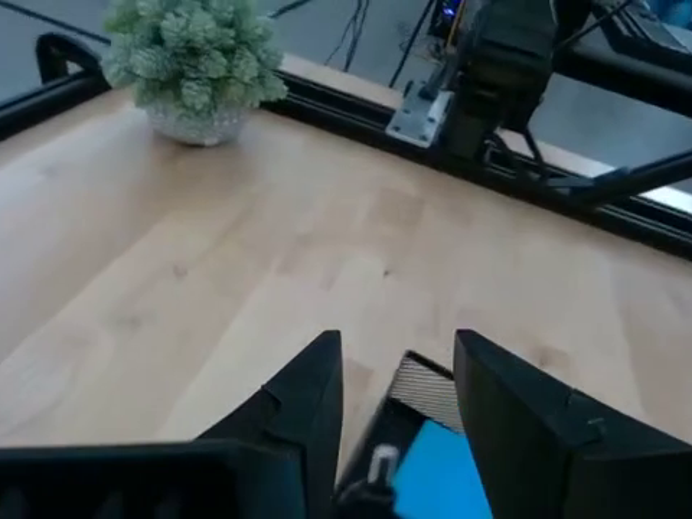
Q: quick q: the spot at (534, 48) under 76 cm from the cam?
(A) Yes (B) No
A: (A)
Q: What is the direct line distance between the spot at (655, 68) and the spot at (232, 48)?
(A) 118.2 cm (B) 79.5 cm
A: (B)
Q: In this photo, does the spot at (472, 309) lie less than 20 cm from the point the shot was taken from?
(A) Yes (B) No
A: (B)
Q: Depth of the spot at (232, 48) from the viewer?
(A) 37.2 cm (B) 20.7 cm
A: (A)
Q: Kindly provide the distance between the spot at (472, 309) and the spot at (498, 103).
(A) 22.9 cm (B) 5.4 cm (C) 11.1 cm
A: (A)
